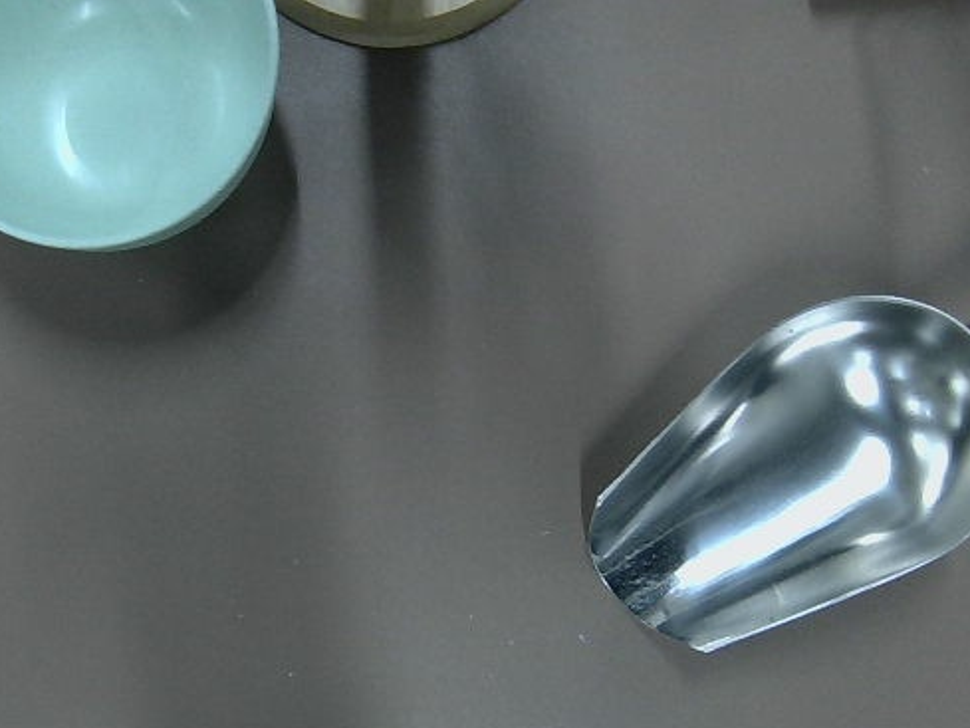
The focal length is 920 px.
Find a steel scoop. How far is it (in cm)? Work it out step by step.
Pixel: (836, 461)
Edges: (758, 341), (859, 589)
Size in the image = sqrt((859 - 758)^2 + (589 - 341)^2) = 268 px
True size ≈ 9.5 cm
Distance from the camera = focal length * true size / size in the image = 920 * 9.5 / 268 = 32.6 cm
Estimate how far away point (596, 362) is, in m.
0.355
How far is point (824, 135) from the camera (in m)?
0.352
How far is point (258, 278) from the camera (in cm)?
36.2
